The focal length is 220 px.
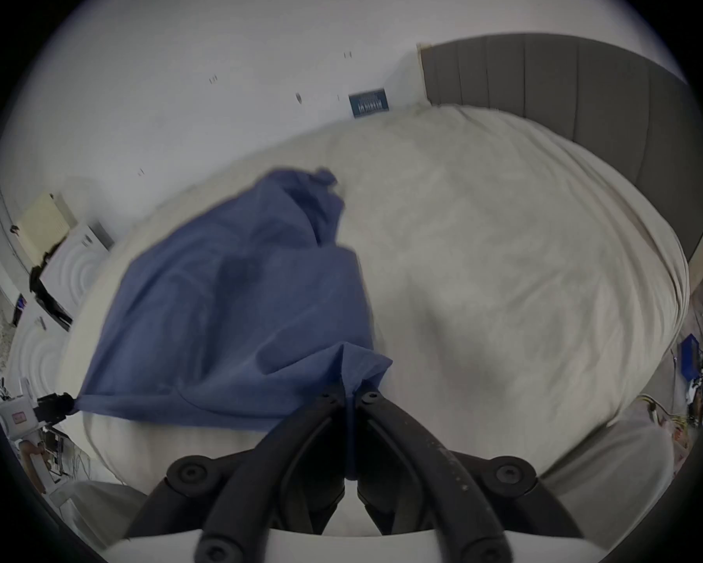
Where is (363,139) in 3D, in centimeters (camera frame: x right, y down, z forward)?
(2.7, -34.7, 47.1)

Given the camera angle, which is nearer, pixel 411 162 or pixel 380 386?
pixel 380 386

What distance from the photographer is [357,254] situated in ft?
0.73

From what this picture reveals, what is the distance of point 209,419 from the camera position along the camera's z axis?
0.465 feet

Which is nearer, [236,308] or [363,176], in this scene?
[236,308]

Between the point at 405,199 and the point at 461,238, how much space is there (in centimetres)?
9.6

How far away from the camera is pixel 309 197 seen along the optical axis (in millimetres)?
283

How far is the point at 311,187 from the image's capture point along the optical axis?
0.950ft

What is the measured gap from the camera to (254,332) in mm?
185

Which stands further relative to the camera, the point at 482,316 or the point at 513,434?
the point at 482,316

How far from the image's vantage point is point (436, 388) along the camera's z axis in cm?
13.0

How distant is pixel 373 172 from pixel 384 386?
0.31 m

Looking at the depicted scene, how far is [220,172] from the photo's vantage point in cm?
80.6

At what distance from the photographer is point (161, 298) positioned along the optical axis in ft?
0.84

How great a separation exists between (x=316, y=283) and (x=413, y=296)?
8.7cm

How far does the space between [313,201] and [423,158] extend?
20.5cm

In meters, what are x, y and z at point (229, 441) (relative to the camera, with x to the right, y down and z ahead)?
(-0.106, 0.136, 0.138)

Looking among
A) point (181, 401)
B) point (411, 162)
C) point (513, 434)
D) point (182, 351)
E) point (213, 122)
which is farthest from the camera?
point (213, 122)

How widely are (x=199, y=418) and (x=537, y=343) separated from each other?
286 millimetres

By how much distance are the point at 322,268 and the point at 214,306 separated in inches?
5.32

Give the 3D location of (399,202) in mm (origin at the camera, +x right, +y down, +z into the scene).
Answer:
(60, -99, 263)

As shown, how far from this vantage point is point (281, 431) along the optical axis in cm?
6.3

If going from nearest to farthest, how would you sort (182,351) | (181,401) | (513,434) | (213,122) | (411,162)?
1. (513,434)
2. (181,401)
3. (182,351)
4. (411,162)
5. (213,122)
